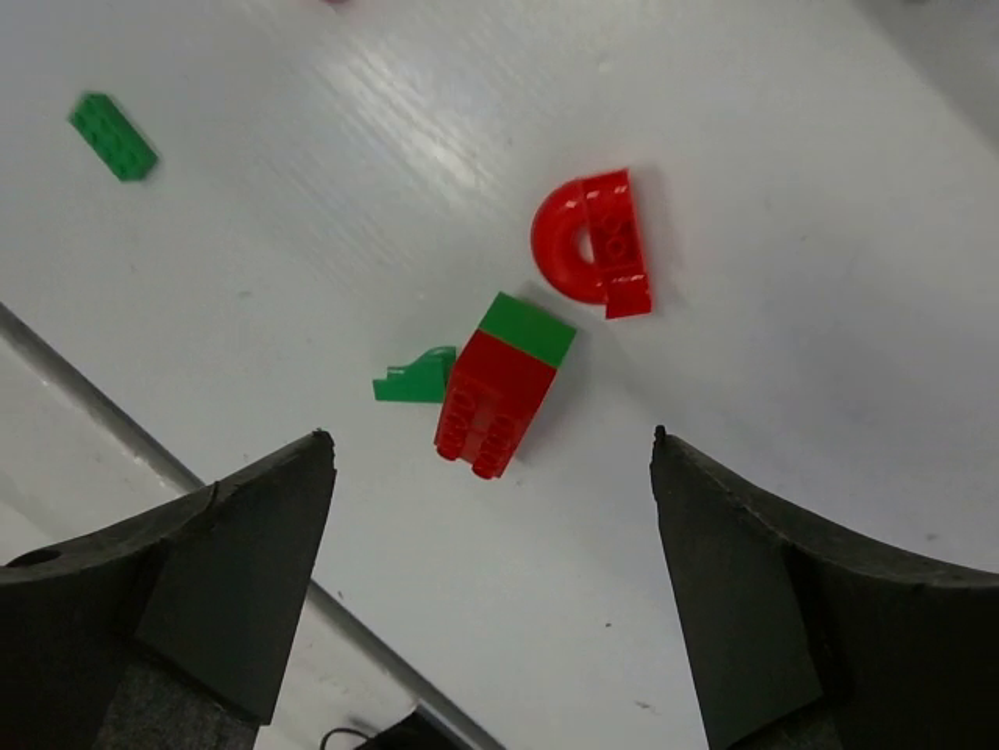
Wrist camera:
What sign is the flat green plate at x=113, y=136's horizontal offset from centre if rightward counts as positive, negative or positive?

Negative

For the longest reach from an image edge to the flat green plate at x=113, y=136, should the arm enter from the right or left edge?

Right

